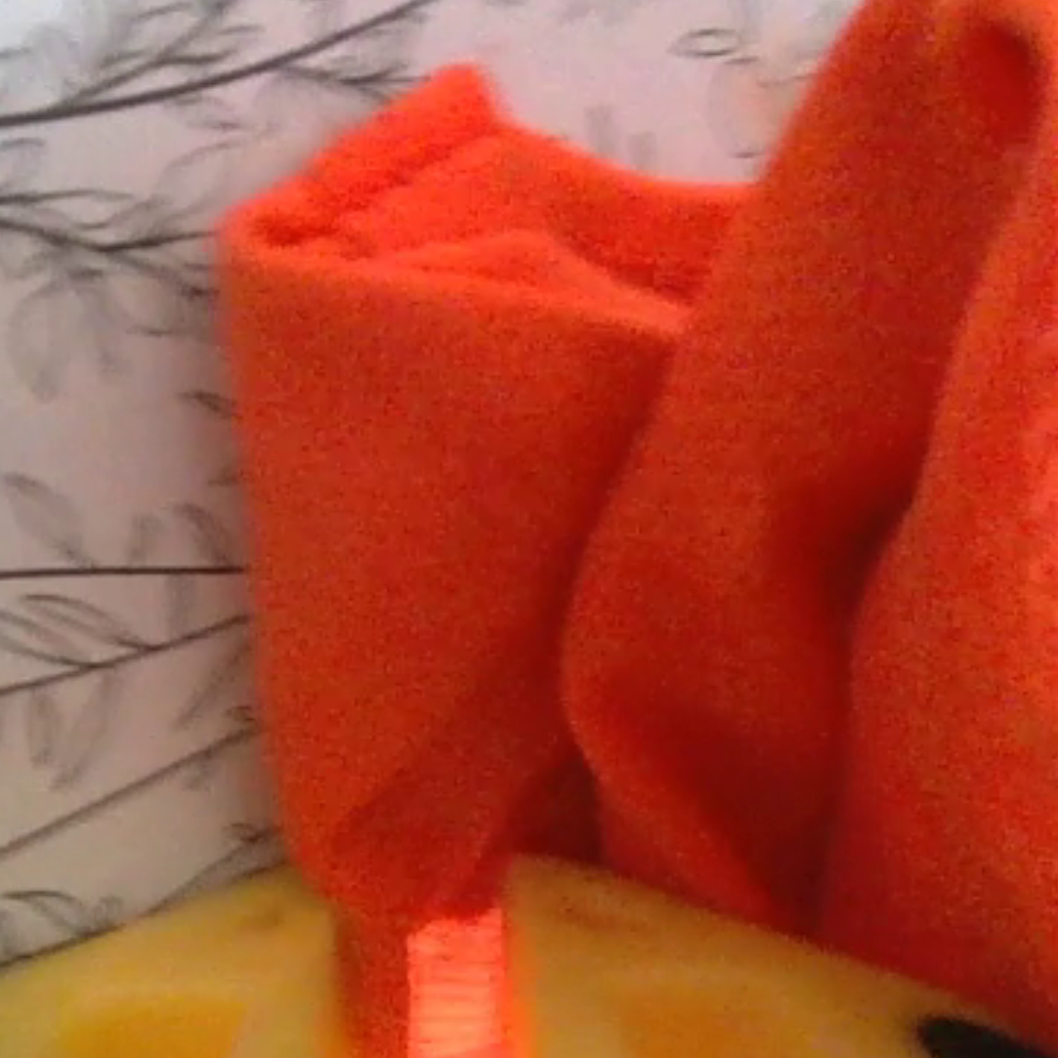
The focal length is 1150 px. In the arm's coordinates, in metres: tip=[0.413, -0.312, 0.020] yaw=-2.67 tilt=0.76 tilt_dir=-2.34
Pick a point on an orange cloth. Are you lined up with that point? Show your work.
Orange cloth: pixel (455, 666)
Where the gripper would land if it went straight down: (427, 905)
Error right in the picture ≈ -0.004 m
Error up in the picture ≈ 0.025 m
Picture right, in the arm's axes = (cos(yaw), sin(yaw)) = (cos(-2.67), sin(-2.67)) = (-0.891, -0.454)
Picture up, in the arm's axes = (-sin(yaw), cos(yaw)) = (0.454, -0.891)
Move = error right × picture right + error up × picture up = -0.004 × (-0.891, -0.454) + 0.025 × (0.454, -0.891) = (0.015, -0.020) m
New position = tip + move = (0.413, -0.312) + (0.015, -0.020) = (0.428, -0.332) m
Distance to move = √(0.015² + (-0.020)²) = 0.025 m
Lined up (within 0.02 m)? 0.025 ≥ 0.02, so no
